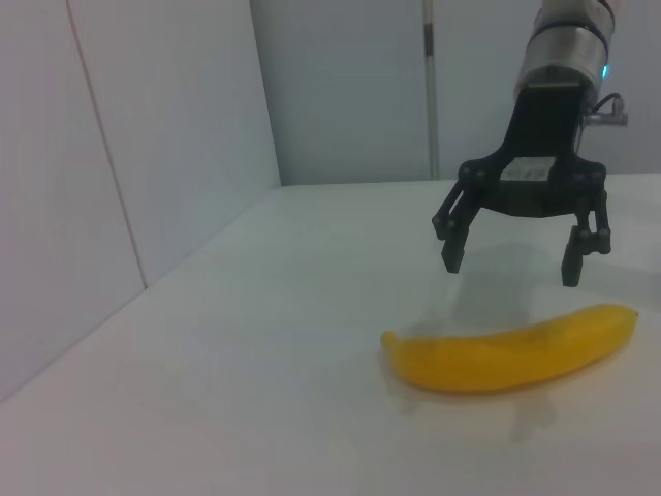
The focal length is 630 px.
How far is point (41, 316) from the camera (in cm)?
52.6
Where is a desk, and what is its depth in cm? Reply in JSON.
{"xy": [258, 392], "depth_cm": 46.7}
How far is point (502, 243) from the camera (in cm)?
65.1
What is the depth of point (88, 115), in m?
0.576
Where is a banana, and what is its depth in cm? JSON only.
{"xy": [506, 357], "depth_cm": 42.1}
